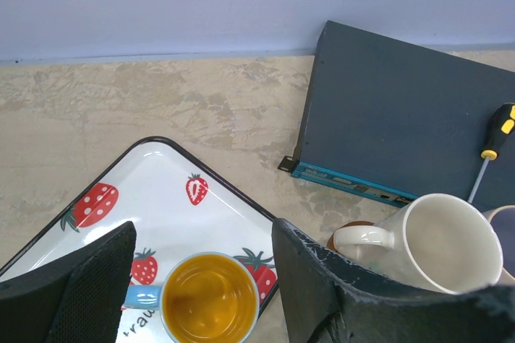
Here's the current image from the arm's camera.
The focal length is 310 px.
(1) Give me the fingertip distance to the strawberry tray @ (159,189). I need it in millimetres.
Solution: About 284 millimeters.
